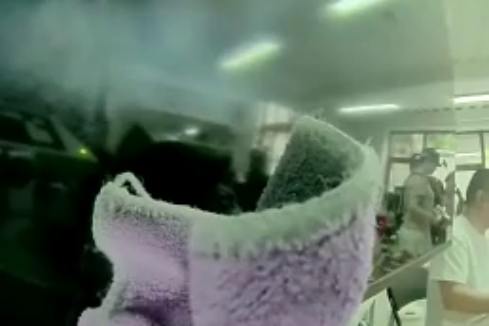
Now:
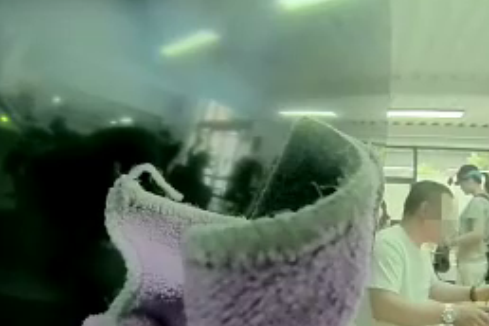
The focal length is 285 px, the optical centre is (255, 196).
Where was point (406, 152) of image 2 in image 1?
[473, 137]
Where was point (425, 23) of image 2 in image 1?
[475, 8]
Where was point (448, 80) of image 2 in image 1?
out of view
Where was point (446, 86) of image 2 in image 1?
out of view
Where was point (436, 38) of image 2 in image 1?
out of view
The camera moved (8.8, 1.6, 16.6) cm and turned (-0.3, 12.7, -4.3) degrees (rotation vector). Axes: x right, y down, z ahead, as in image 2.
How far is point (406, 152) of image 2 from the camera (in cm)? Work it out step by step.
Same point in image 1: (473, 137)
Lens distortion: too large to triangulate
Estimated depth: about 540.2 cm
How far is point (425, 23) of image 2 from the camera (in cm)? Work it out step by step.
Same point in image 1: (475, 8)
Lens distortion: too large to triangulate
Estimated depth: about 232.6 cm
